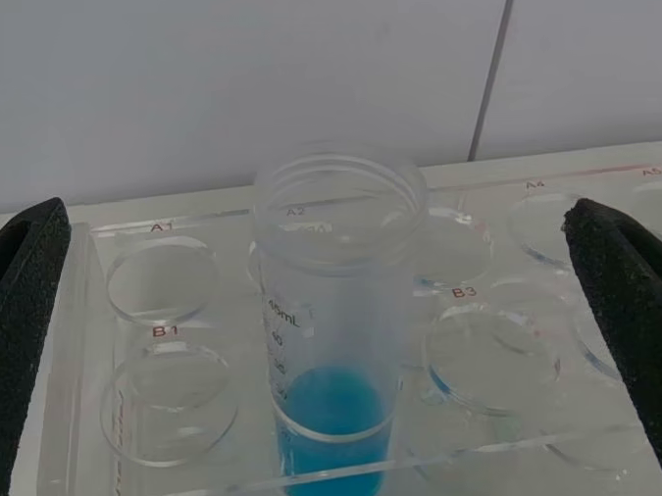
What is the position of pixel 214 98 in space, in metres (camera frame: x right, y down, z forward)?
(-0.052, -0.066, 0.273)

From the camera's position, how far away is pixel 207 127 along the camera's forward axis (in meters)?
0.283

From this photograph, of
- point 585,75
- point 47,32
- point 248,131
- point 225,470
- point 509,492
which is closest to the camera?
point 225,470

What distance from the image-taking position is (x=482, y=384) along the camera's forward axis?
20.4 centimetres

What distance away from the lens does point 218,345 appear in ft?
0.651

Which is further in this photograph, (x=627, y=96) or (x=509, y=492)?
(x=627, y=96)

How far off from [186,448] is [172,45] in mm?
160

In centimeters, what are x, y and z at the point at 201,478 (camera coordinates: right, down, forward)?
(-3.6, 6.4, 17.4)

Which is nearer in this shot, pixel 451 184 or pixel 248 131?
pixel 248 131

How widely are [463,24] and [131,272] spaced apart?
0.177 metres

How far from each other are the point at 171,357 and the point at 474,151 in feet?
0.668

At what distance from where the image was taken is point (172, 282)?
21.3 cm

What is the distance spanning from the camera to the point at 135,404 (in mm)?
187

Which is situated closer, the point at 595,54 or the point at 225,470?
the point at 225,470

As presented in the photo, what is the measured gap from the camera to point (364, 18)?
0.265 m

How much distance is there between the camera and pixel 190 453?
0.177m

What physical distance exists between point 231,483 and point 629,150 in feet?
0.928

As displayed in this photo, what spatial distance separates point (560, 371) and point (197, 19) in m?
0.185

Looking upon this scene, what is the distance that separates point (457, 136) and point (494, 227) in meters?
0.089

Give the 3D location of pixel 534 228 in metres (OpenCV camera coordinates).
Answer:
(0.076, -0.007, 0.247)

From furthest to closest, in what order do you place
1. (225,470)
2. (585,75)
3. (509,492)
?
(585,75), (509,492), (225,470)

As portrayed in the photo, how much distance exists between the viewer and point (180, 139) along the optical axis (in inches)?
11.17

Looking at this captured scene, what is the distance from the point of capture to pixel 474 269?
235mm
